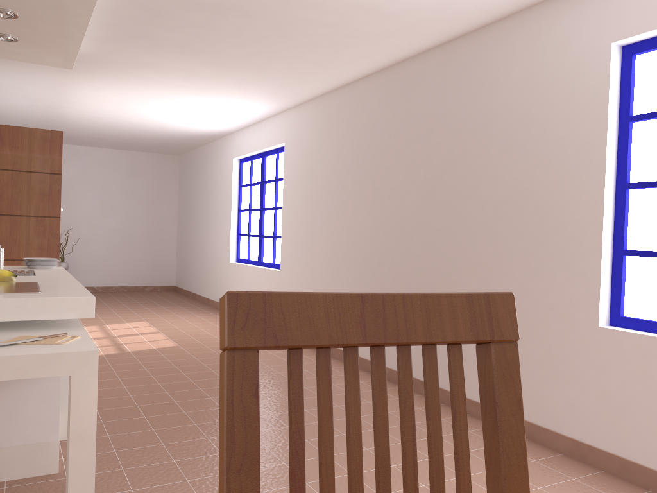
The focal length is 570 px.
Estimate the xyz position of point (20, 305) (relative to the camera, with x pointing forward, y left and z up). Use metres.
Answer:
(2.49, 1.35, -0.26)

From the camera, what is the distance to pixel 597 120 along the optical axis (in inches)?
115

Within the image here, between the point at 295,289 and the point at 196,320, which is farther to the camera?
the point at 196,320

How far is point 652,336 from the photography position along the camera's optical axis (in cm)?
264

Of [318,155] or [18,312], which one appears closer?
[18,312]

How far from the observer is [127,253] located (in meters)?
10.1

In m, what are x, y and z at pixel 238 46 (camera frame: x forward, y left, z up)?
(4.22, 0.66, 1.48)

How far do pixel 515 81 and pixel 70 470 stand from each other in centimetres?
306

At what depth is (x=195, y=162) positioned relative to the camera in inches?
375

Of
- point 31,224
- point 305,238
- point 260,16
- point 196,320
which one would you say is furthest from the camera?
point 196,320

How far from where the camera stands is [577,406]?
9.79ft

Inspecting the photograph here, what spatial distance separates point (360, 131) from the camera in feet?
16.3

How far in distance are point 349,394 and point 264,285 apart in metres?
6.23

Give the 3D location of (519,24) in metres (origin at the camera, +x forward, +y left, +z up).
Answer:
(3.40, -1.14, 1.32)

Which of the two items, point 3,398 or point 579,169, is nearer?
point 3,398

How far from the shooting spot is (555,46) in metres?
3.16

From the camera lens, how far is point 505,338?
25.1 inches

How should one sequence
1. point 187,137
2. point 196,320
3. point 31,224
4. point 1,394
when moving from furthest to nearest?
point 187,137, point 196,320, point 31,224, point 1,394

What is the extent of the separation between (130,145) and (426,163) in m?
6.68

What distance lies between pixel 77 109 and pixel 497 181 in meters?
5.23

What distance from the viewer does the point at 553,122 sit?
10.4 ft

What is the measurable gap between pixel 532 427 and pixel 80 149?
8807 millimetres

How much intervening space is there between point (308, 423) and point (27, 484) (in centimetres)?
150
